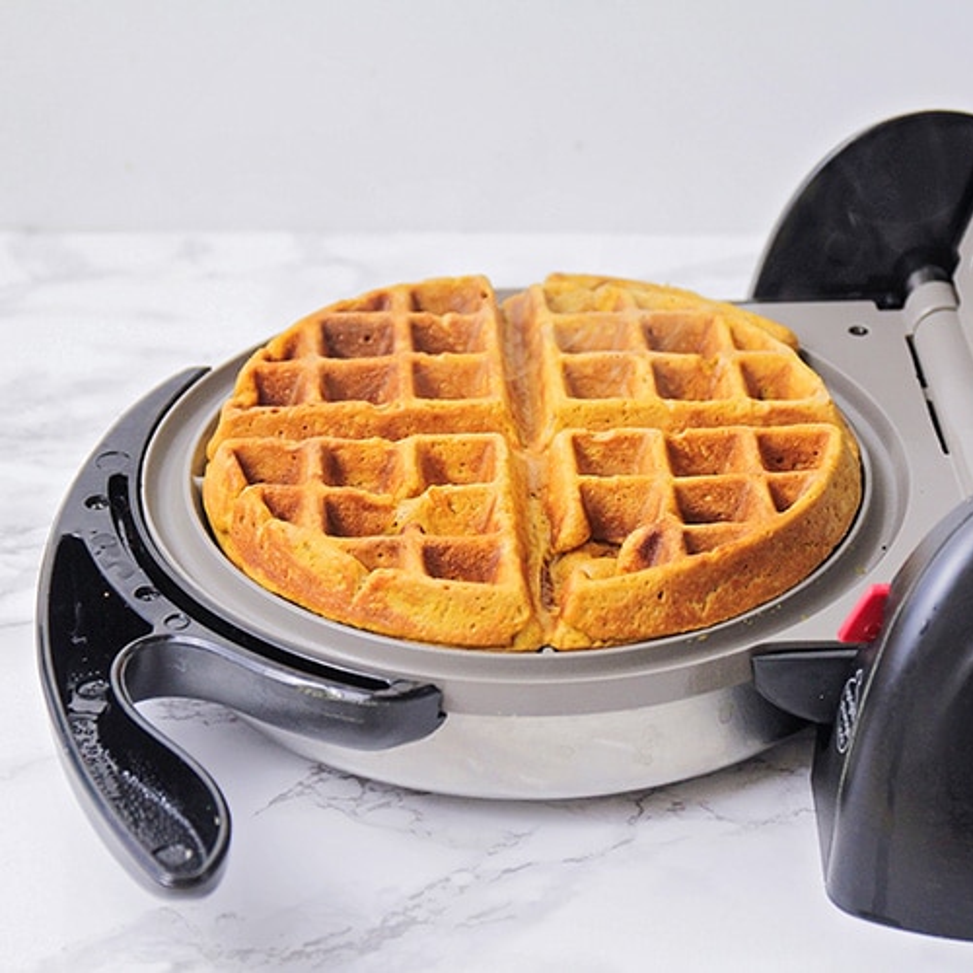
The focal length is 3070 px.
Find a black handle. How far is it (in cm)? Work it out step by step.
Location: (170, 654)
Endpoints: (72, 487), (224, 853)
Apparent size = sqrt((224 - 72)^2 + (853 - 487)^2) = 396 px
True size: about 10.2 cm
Depth = focal length * true size / apparent size = 3070 * 10.2 / 396 = 79.1 cm
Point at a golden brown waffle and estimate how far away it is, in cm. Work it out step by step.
Location: (530, 464)
Endpoints: (209, 464), (857, 464)
Apparent size = 857 - 209 = 648 px
True size: about 18.2 cm
Depth = focal length * true size / apparent size = 3070 * 18.2 / 648 = 86.2 cm
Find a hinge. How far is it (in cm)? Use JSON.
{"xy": [954, 384], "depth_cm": 91.2}
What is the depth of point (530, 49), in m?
1.199
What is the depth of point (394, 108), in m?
1.208
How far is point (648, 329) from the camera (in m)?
0.943
